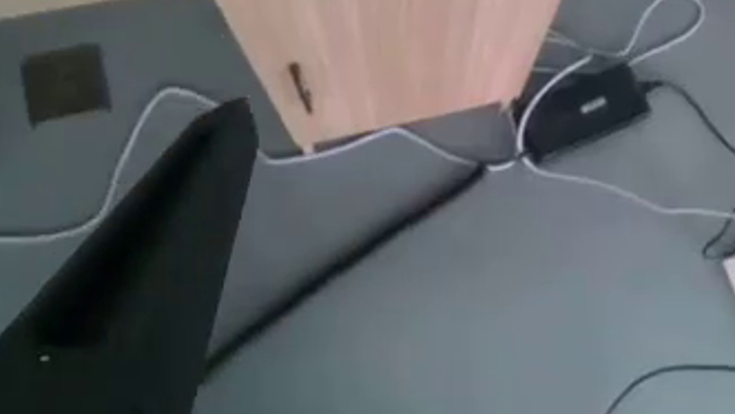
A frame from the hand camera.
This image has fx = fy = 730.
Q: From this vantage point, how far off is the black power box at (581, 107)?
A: 1.047 m
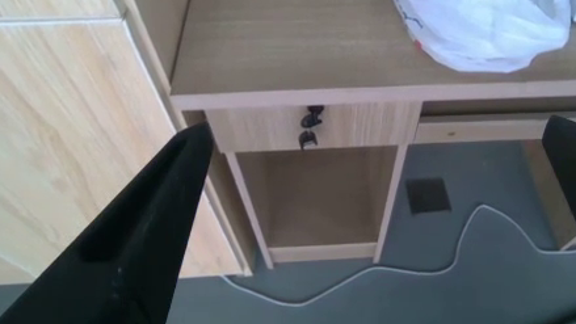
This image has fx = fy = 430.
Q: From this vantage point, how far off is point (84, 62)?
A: 0.479 m
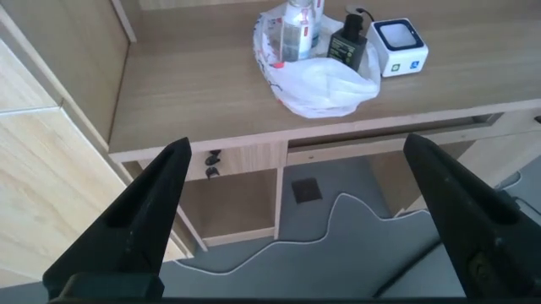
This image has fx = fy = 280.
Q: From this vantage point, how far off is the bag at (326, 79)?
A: 0.454 m
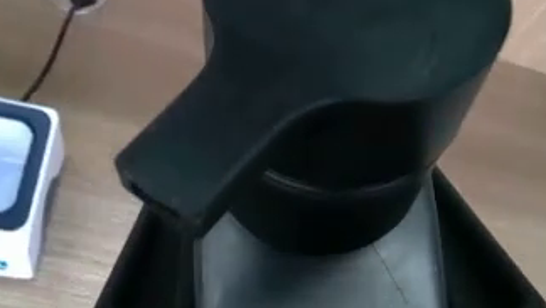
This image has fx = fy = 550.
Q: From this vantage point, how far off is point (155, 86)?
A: 0.434 m
